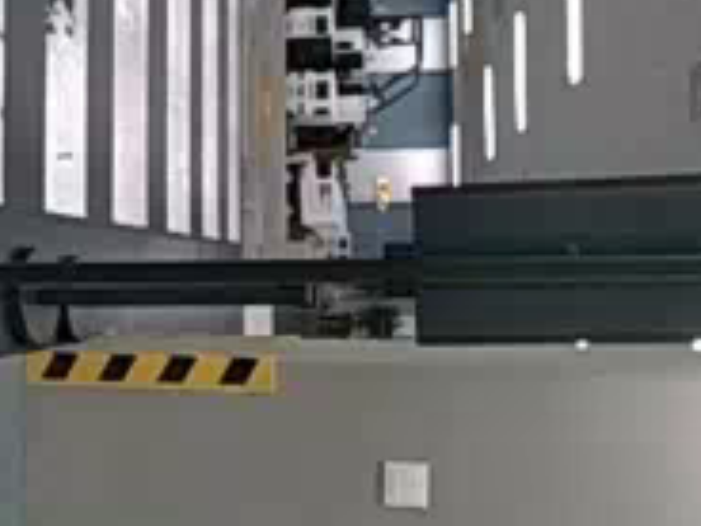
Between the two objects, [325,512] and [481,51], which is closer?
[325,512]

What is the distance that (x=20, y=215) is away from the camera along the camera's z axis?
8.084 ft

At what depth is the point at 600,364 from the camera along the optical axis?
2.58 m

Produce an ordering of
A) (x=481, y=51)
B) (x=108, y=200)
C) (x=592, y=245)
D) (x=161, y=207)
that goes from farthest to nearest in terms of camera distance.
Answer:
(x=481, y=51) → (x=161, y=207) → (x=108, y=200) → (x=592, y=245)

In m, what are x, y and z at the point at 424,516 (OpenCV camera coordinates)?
(0.196, 0.718, 2.454)

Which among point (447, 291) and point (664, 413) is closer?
point (447, 291)

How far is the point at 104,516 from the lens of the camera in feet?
8.10

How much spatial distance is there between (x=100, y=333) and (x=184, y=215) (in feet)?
5.54

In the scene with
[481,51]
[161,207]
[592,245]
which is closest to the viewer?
[592,245]

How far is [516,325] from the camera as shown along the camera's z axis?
182.9 centimetres

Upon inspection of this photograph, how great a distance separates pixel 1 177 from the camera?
7.653 ft

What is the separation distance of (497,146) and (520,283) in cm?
655.8

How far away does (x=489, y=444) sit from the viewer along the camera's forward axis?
245.7 cm

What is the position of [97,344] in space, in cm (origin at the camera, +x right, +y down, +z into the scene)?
(-85.0, 27.6, 268.9)

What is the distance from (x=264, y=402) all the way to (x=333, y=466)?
0.887 feet

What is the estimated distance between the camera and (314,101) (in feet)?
26.35

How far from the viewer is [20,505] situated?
243.5cm

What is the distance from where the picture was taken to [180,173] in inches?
183.41

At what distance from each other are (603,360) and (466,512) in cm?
60.9

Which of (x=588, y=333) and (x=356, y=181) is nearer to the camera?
(x=588, y=333)

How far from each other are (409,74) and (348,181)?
1183mm

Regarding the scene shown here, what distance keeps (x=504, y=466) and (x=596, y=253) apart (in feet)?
3.03

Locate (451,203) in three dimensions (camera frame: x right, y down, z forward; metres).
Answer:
(0.204, -0.127, 1.814)
